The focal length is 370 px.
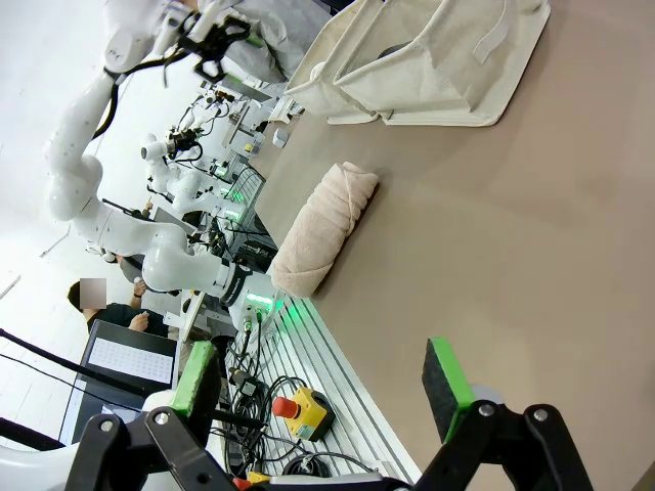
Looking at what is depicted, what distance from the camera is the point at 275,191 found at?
1.042 m

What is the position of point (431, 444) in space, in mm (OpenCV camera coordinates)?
(90, 168, 287)

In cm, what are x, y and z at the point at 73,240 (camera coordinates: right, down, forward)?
(-378.8, -17.4, 459.7)

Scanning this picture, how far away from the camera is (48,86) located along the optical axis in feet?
12.137

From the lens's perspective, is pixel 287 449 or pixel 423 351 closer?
pixel 423 351

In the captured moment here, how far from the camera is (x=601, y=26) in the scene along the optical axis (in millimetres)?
268

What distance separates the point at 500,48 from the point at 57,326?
4318mm

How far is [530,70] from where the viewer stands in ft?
1.154

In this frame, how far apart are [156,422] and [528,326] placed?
0.881 feet

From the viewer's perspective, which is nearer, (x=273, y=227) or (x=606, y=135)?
(x=606, y=135)

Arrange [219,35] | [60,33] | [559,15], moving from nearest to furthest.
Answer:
[559,15] < [219,35] < [60,33]

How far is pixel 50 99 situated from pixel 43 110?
0.615ft

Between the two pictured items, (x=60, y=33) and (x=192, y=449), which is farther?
(x=60, y=33)

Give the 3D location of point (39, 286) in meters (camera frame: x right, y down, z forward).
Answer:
(-3.416, 0.405, 3.428)

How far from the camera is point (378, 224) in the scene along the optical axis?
20.04 inches

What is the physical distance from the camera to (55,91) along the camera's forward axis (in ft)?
12.387

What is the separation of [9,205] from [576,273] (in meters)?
6.197

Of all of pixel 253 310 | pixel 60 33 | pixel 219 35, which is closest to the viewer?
pixel 219 35

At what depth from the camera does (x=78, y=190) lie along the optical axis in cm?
71.6

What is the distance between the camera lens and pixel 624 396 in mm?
170

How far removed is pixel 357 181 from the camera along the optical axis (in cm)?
52.7

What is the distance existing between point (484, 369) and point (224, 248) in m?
1.971

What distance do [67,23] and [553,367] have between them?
232.60 inches
